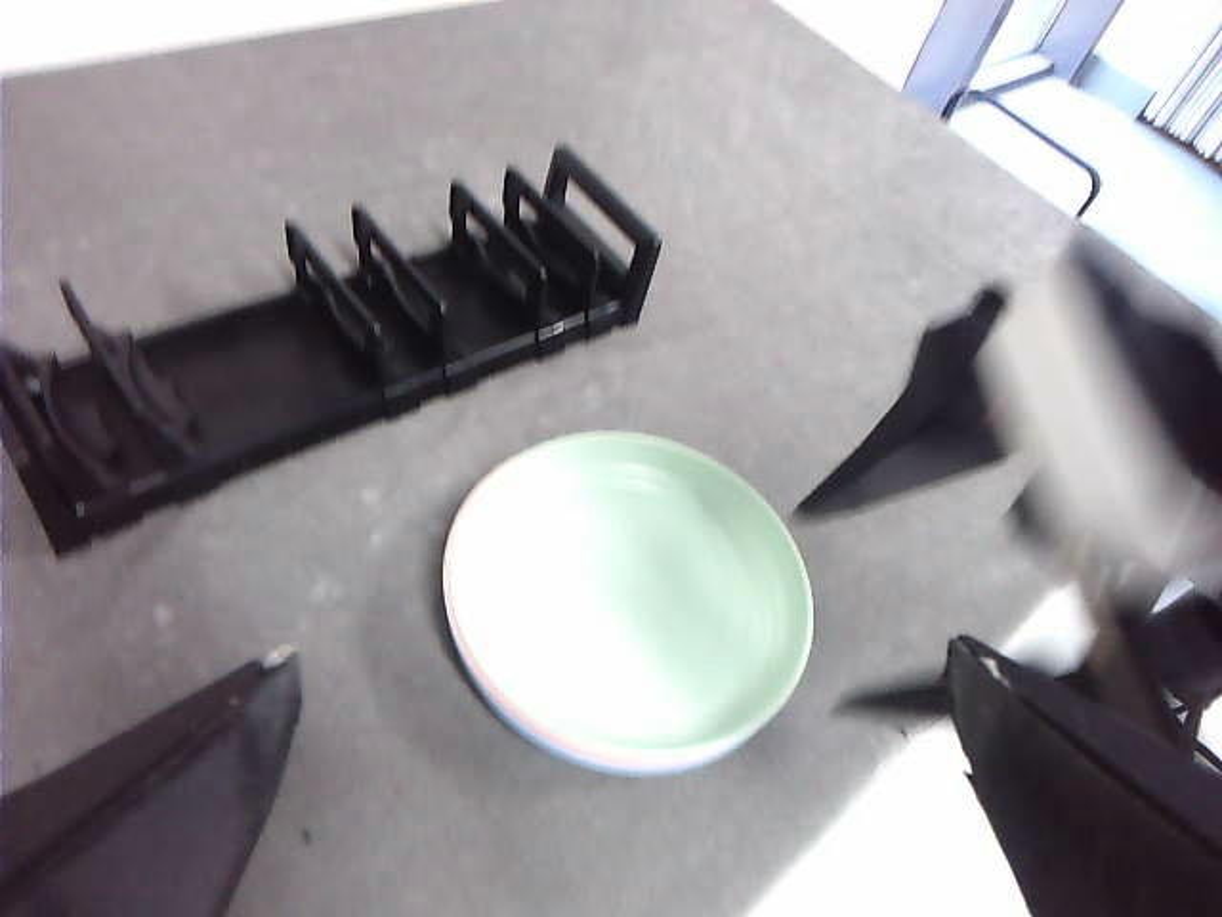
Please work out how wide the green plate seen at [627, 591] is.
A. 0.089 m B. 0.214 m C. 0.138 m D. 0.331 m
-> B.
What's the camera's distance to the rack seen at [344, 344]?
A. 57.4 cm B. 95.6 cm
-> A.
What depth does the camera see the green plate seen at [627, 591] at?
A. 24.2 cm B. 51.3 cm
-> B.
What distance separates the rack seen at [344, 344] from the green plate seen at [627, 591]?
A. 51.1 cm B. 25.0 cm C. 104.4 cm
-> B.
